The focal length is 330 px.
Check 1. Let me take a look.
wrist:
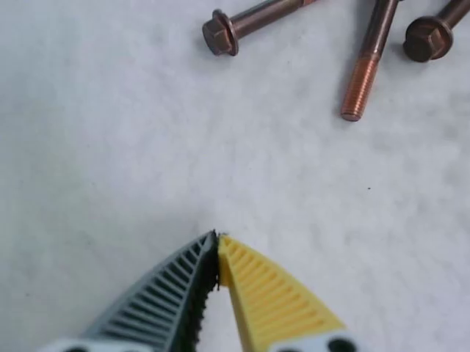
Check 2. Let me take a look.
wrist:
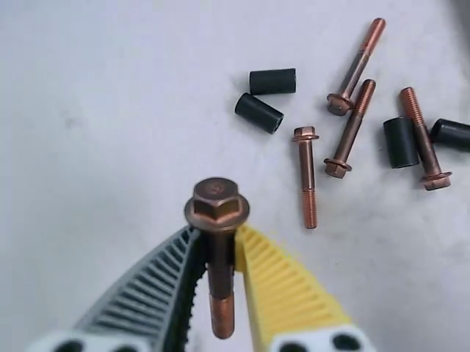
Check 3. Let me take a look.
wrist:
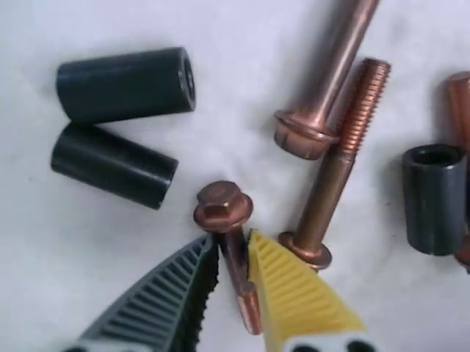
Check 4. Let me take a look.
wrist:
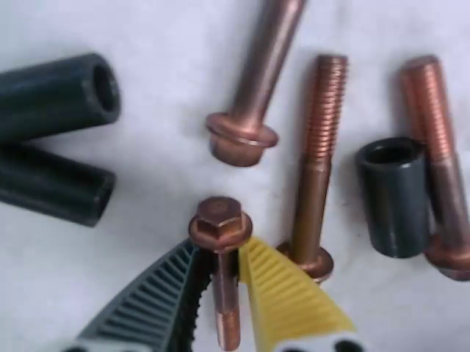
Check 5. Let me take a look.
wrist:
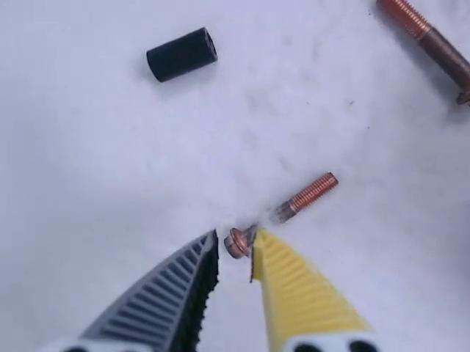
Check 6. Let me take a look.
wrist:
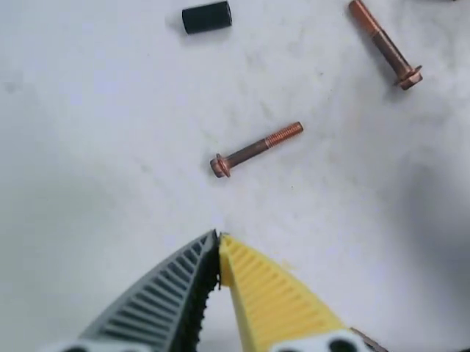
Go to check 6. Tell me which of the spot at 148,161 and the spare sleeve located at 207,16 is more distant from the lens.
spot at 148,161

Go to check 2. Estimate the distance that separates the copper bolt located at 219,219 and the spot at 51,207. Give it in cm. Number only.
24.1

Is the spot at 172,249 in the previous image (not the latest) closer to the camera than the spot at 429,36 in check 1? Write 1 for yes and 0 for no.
0

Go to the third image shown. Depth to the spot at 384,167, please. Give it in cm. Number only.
11.7

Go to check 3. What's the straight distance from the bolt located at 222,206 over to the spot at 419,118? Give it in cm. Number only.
7.0

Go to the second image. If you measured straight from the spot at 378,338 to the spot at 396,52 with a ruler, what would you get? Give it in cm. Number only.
20.6

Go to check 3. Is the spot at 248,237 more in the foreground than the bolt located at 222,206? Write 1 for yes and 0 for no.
0

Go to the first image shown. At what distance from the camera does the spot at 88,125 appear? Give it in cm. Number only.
15.2

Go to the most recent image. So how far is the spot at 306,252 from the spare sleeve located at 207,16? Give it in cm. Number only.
18.5

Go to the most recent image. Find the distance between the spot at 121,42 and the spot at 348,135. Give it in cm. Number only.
18.2

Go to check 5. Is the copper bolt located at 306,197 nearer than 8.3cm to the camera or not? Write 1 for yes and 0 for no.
0

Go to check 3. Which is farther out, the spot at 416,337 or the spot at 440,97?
spot at 416,337

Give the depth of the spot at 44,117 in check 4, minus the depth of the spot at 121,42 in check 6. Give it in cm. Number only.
-16.8

